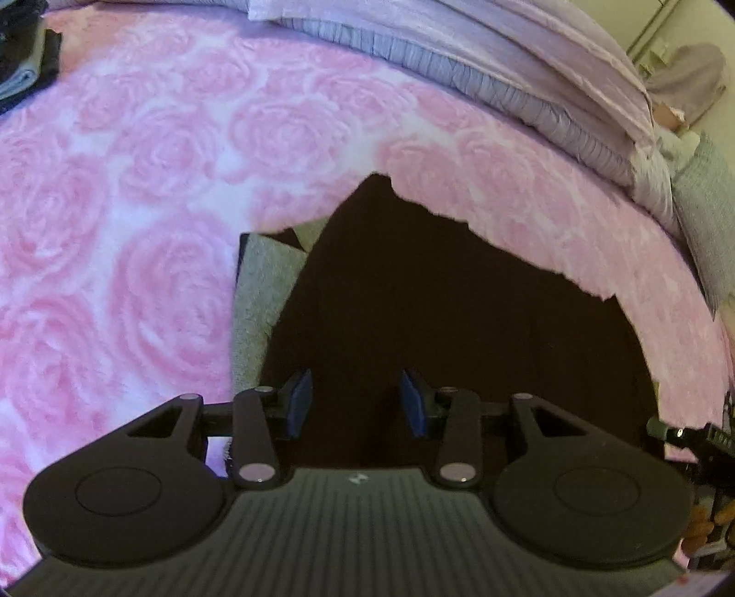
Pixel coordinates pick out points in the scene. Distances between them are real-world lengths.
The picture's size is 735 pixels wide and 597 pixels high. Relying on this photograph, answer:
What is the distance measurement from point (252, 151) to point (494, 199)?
267mm

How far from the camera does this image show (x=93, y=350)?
15.8 cm

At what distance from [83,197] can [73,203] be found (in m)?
0.01

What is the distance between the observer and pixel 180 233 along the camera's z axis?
21.8cm

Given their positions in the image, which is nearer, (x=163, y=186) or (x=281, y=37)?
(x=163, y=186)

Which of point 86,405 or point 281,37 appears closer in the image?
point 86,405

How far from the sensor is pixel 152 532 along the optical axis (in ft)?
0.13

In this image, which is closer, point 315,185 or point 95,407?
point 95,407

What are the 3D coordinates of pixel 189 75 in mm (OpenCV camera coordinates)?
(-204, -265, 308)

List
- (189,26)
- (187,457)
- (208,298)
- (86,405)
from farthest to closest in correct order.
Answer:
1. (189,26)
2. (208,298)
3. (86,405)
4. (187,457)

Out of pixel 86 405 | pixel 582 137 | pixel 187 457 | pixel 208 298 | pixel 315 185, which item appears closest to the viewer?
pixel 187 457

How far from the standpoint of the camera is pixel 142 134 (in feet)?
0.82

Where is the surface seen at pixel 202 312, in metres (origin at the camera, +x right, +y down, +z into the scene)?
(-0.097, 0.010, 0.197)

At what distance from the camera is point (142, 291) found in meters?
0.19

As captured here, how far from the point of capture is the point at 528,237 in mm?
353

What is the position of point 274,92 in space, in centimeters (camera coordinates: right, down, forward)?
(-9.6, -23.2, 33.1)

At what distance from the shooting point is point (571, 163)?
1.671 ft

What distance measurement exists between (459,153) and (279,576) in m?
0.43

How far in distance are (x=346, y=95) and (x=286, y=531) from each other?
42.8cm

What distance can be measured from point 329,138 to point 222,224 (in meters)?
0.15

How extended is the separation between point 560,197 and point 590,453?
1.591ft

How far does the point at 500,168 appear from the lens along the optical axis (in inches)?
15.86

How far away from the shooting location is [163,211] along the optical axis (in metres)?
0.22
